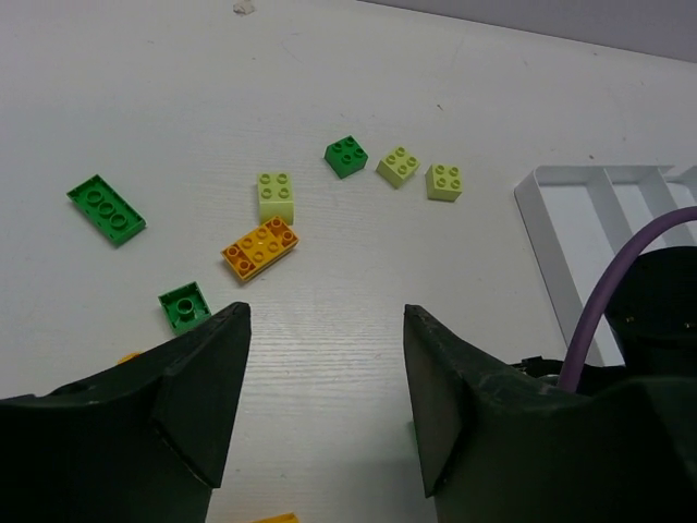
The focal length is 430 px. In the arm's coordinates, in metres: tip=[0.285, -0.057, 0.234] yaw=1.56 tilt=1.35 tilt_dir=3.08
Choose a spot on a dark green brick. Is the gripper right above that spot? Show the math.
Dark green brick: pixel (345, 157)
Spot straight below the gripper: (271, 406)
Error right in the picture ≈ 0.054 m
Error up in the picture ≈ 0.240 m
Picture right, in the arm's axes = (cos(yaw), sin(yaw)) = (cos(1.56), sin(1.56)) = (0.011, 1.000)
Picture up, in the arm's axes = (-sin(yaw), cos(yaw)) = (-1.000, 0.011)
Move = error right × picture right + error up × picture up = 0.054 × (0.011, 1.000) + 0.240 × (-1.000, 0.011) = (-0.239, 0.057) m
New position = tip + move = (0.285, -0.057) + (-0.239, 0.057) = (0.046, 0.000) m
Distance to move = √((-0.239)² + 0.057²) = 0.246 m
Lined up (within 0.02 m)? 0.246 ≥ 0.02, so no
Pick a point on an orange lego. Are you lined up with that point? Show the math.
Orange lego: pixel (261, 248)
Spot straight below the gripper: (271, 406)
Error right in the picture ≈ -0.020 m
Error up in the picture ≈ 0.130 m
Picture right, in the arm's axes = (cos(yaw), sin(yaw)) = (cos(1.56), sin(1.56)) = (0.011, 1.000)
Picture up, in the arm's axes = (-sin(yaw), cos(yaw)) = (-1.000, 0.011)
Move = error right × picture right + error up × picture up = -0.020 × (0.011, 1.000) + 0.130 × (-1.000, 0.011) = (-0.130, -0.019) m
New position = tip + move = (0.285, -0.057) + (-0.130, -0.019) = (0.155, -0.076) m
Distance to move = √((-0.130)² + (-0.019)²) = 0.131 m
Lined up (within 0.02 m)? 0.131 ≥ 0.02, so no
